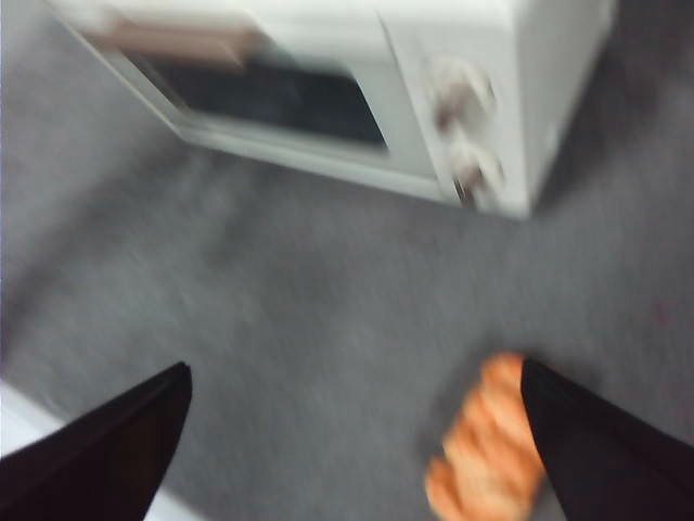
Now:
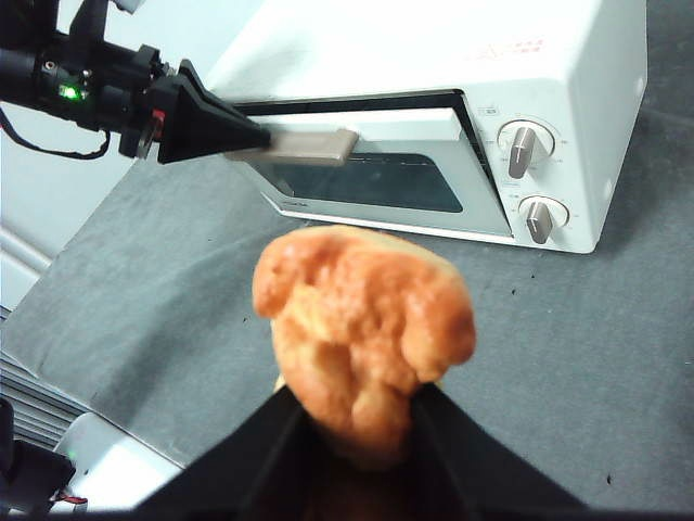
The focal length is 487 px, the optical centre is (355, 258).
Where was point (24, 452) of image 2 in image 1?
out of view
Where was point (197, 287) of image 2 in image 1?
[81, 213]
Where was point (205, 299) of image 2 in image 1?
[89, 229]
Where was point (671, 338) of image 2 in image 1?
[598, 320]
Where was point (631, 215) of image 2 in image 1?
[575, 170]
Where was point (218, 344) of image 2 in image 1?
[103, 286]
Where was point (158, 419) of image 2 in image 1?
[34, 370]
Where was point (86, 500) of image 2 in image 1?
out of view
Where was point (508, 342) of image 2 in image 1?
[425, 310]
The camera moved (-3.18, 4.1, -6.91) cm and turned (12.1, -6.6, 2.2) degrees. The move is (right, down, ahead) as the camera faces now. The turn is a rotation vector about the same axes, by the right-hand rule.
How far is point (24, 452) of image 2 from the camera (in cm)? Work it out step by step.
In image 1: out of view, so can't triangulate
Depth: about 53.6 cm
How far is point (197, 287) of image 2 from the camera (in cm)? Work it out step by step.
In image 1: (81, 213)
Lens distortion: small
Without the rotation = (81, 213) rotated by (-12.1, 6.6, -2.2) degrees = (150, 325)
Parallax in x = 150 - 197 = -47 px
Pixels from centre = 150 - 355 = -205 px
Depth = (focal length * move right - pixels from centre * move ahead) / parallax = (487 * (-3.18) - (-205) * (-6.91)) / (-47) = (-1548.66 - 1416.55) / (-47) = -2965.21 / (-47) = 63.1 cm
